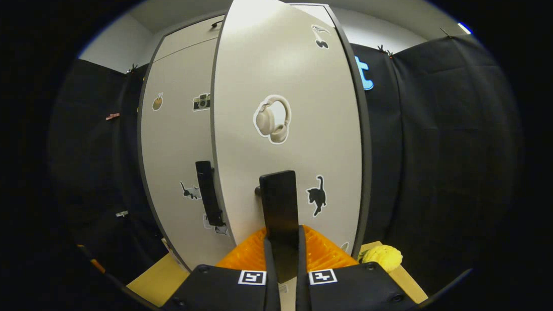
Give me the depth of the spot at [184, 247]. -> ~191 millimeters
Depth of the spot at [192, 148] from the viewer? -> ~181 millimeters
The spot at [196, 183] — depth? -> ~184 millimeters
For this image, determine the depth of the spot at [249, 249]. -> ~102 millimeters
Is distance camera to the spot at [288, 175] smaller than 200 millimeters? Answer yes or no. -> yes
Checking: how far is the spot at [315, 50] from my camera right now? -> ~138 millimeters
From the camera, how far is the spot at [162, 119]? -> ~183 millimeters
